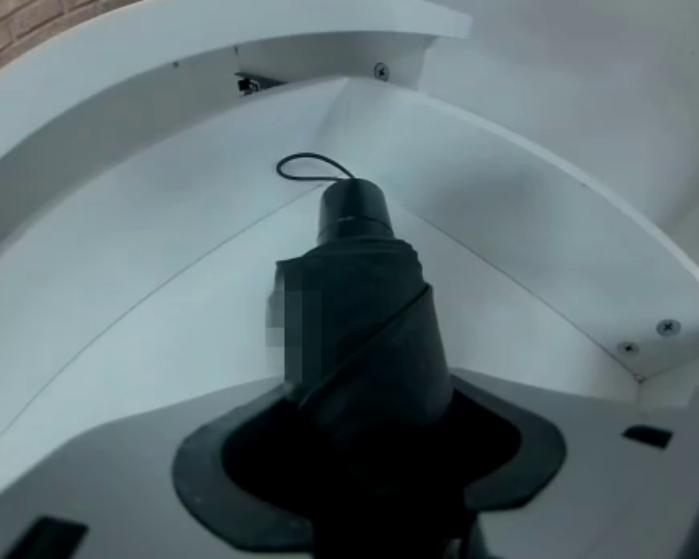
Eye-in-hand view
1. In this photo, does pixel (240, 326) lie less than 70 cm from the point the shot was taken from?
Yes.
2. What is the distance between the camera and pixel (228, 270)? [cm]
33.7 cm, roughly.
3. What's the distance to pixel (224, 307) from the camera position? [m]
About 0.308 m from the camera.
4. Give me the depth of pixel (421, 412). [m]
0.071 m.
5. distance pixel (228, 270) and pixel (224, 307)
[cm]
Best guess: 5.9 cm.
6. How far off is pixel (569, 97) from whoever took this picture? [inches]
I'd estimate 8.5 in.
